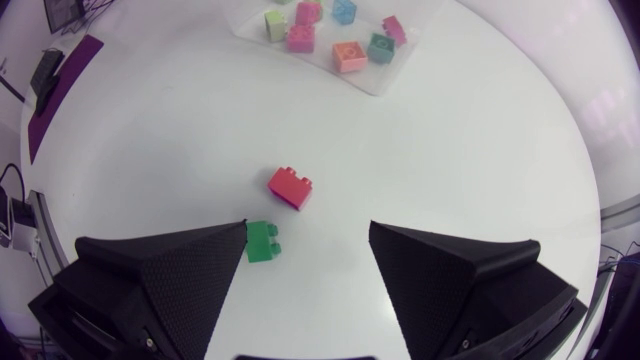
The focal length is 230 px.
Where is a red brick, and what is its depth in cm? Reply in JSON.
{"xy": [289, 186], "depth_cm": 17.9}
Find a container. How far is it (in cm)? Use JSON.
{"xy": [368, 72], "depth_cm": 25.1}
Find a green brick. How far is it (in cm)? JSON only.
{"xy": [263, 242], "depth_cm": 16.5}
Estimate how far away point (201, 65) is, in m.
0.26
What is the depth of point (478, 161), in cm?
22.2
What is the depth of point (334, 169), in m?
0.22
